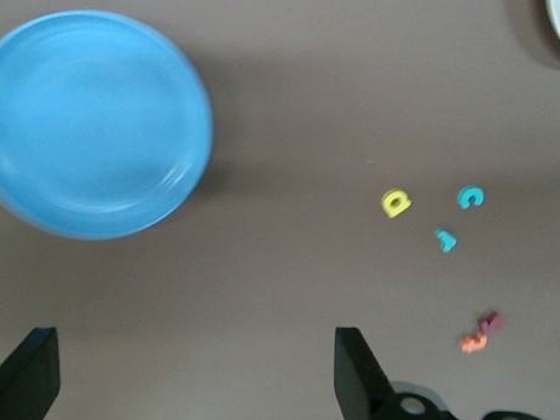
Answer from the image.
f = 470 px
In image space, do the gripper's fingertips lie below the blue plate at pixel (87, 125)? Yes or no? Yes.
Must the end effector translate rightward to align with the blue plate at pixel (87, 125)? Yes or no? no
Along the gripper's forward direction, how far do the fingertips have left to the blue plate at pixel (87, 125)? Still 25.1 cm.
